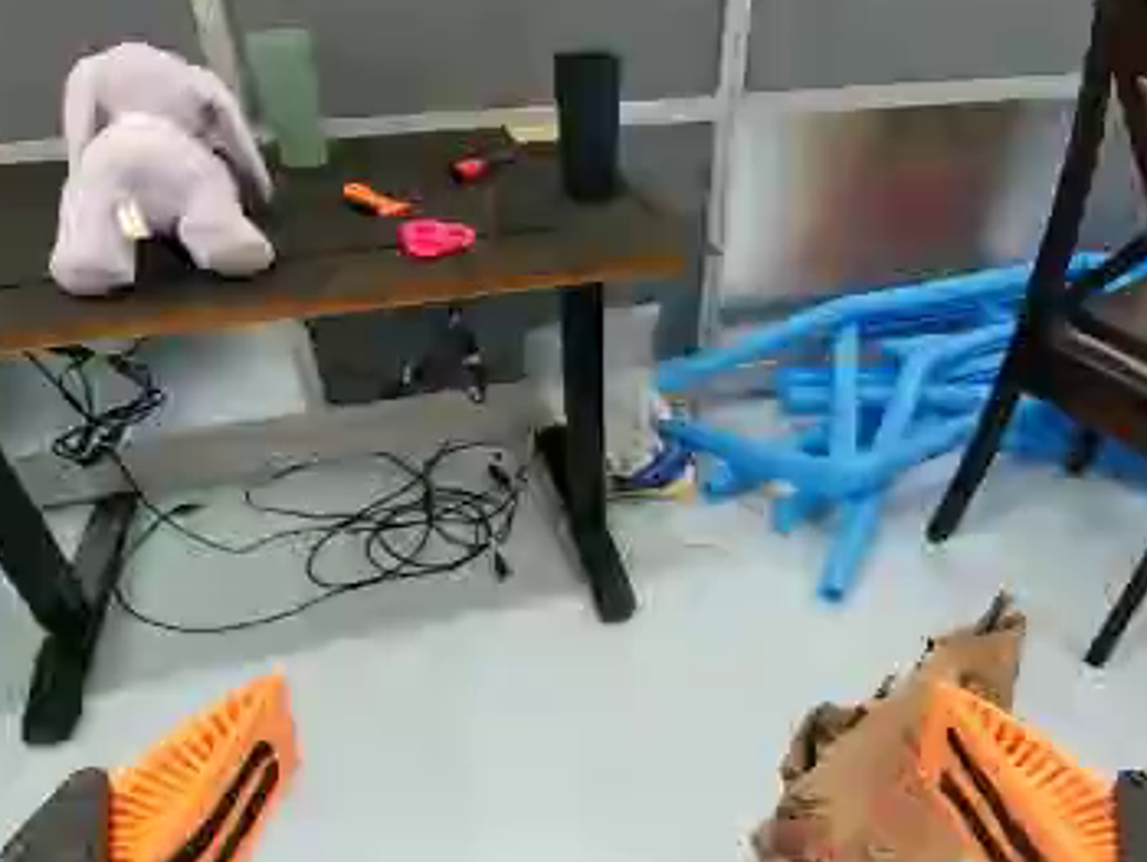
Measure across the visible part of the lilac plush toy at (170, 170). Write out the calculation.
Real size ~ 22.8 cm
Edges: (67, 170), (267, 170)
Size in pixels = 267 - 67 = 200 px
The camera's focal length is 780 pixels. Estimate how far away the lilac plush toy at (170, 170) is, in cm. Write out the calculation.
Depth = focal length * real size / size in pixels = 780 * 22.8 / 200 = 88.9 cm
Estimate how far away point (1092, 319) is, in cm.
114.0
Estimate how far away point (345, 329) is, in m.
1.53
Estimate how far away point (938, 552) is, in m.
1.52
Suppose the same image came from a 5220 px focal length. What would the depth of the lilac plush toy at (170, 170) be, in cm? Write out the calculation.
Depth = focal length * real size / size in pixels = 5220 * 22.8 / 200 = 595.1 cm
